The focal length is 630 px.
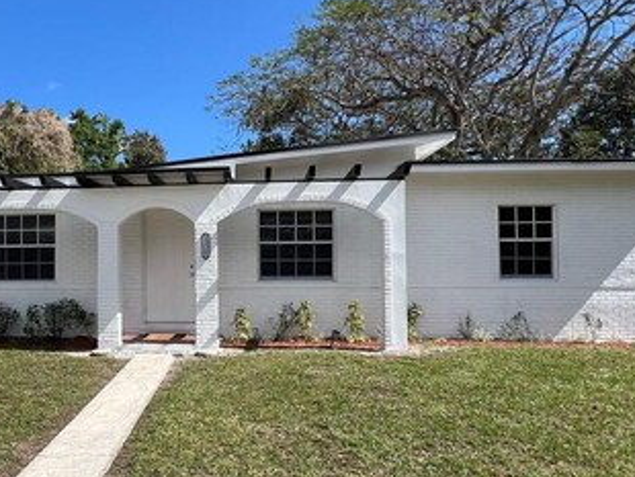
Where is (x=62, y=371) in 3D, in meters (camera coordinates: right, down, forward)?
(-3.44, 1.80, 7.95)

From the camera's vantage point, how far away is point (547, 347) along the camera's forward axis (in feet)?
36.1

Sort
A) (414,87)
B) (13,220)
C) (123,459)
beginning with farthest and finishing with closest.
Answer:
(414,87)
(13,220)
(123,459)

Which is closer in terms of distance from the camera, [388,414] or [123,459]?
[123,459]

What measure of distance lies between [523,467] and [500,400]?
1972mm

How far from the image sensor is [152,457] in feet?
15.5

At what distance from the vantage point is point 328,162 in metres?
11.7

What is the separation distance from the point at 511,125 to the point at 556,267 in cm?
1211

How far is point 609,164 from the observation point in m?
11.8

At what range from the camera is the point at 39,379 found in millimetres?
7386

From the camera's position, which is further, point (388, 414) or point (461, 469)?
point (388, 414)

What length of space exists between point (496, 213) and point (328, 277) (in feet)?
10.4

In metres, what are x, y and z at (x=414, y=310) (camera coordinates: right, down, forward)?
(1.63, 1.29, 11.55)

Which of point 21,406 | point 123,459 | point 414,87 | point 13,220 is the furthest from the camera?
point 414,87

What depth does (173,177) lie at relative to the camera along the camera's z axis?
32.2 feet

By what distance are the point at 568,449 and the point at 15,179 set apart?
8.45 meters

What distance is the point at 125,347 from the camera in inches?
384

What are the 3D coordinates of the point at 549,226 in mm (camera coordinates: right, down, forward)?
(3981, -188, 12090)

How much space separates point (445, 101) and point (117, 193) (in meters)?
15.0

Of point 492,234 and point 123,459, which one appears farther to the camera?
point 492,234

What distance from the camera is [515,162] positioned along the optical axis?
37.6ft

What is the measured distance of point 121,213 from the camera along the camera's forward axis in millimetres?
9836

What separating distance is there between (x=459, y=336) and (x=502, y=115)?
13266 millimetres
